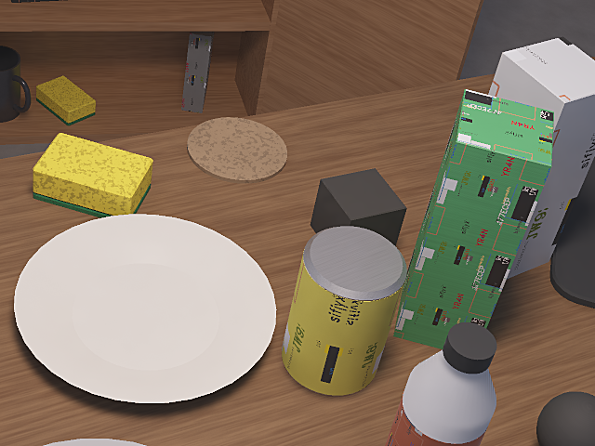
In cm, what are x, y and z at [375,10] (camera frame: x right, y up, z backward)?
(12.5, 34.1, -174.9)

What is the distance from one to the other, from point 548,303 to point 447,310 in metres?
0.131

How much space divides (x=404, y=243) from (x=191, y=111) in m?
1.166

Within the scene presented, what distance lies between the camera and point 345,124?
3.496 feet

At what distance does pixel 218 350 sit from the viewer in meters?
0.811

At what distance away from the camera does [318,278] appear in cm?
74.1

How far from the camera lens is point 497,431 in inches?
31.74

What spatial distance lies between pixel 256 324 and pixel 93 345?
122 millimetres

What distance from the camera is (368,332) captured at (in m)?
0.760

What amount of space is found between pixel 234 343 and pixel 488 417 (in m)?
0.221

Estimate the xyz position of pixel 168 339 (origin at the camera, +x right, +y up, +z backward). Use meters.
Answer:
(-0.097, -0.087, -0.816)

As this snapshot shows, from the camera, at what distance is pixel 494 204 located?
2.491 ft

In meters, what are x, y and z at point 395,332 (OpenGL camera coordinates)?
(0.077, -0.086, -0.857)

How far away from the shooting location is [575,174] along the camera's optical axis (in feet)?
2.890

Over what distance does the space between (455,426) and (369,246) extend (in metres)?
0.160

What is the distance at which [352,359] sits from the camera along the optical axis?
2.544 ft

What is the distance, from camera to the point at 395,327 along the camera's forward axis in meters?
0.860
